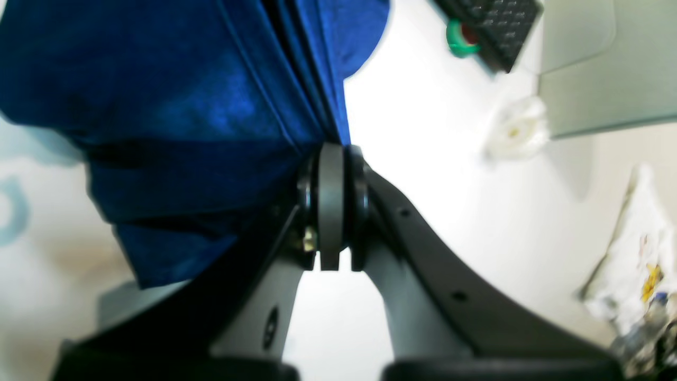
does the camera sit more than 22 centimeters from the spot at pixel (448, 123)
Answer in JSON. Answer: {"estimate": true}
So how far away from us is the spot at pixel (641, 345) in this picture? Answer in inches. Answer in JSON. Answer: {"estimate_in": 22.5}
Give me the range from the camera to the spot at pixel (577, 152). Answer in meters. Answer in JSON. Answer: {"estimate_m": 0.516}
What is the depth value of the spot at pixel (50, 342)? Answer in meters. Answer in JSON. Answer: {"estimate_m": 0.195}
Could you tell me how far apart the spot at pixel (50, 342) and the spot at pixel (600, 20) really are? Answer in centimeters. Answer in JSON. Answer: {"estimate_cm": 67.3}
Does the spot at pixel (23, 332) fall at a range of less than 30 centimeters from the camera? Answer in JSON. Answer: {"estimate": true}
